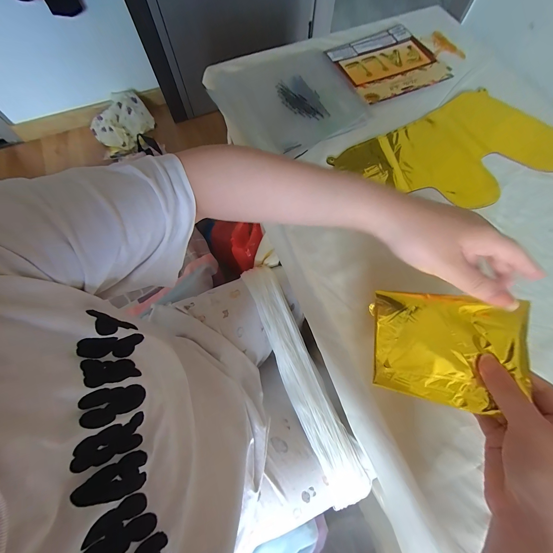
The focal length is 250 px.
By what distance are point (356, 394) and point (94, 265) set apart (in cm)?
35.3

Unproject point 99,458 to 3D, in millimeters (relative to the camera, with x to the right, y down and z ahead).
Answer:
(-150, 155, 212)

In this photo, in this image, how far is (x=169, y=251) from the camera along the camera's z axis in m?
0.30

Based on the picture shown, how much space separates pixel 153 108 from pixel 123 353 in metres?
1.87

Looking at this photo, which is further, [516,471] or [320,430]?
[320,430]

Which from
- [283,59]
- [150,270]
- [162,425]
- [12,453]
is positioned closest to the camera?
[12,453]

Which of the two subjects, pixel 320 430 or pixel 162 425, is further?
pixel 320 430

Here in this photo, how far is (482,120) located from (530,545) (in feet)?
1.88

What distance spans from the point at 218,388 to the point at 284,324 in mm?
193

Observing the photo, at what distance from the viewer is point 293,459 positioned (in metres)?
0.44

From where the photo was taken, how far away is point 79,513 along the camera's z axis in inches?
7.02

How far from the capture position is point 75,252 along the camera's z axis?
0.719ft

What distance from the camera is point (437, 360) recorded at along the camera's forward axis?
0.803 feet

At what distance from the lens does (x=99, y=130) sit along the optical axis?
1.39 meters

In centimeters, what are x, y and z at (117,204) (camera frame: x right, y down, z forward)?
(-15.4, -7.0, 24.3)

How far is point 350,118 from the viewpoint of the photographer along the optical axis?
16.80 inches

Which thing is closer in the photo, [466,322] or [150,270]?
[466,322]

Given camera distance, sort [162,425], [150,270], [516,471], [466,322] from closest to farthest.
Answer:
[516,471] < [466,322] < [162,425] < [150,270]

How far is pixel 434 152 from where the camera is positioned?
424 millimetres

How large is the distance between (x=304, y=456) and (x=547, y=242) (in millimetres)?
516

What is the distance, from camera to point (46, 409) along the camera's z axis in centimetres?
18.1

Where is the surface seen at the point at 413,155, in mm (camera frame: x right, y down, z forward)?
(235, -207, 428)

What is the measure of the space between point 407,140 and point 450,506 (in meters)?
0.51
